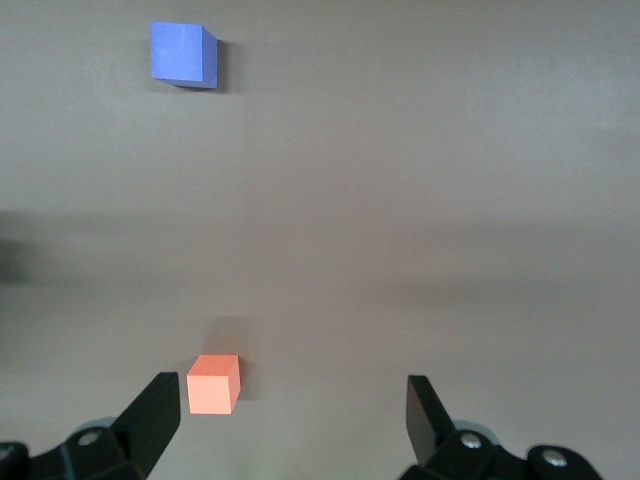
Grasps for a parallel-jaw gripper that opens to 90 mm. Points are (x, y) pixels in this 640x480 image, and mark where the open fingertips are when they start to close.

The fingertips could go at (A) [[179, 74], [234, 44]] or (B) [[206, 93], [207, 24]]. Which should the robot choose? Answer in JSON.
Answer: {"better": "B", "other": "finger_hits_object"}

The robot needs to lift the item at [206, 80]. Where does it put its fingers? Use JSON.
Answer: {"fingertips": [[164, 85], [208, 26]]}

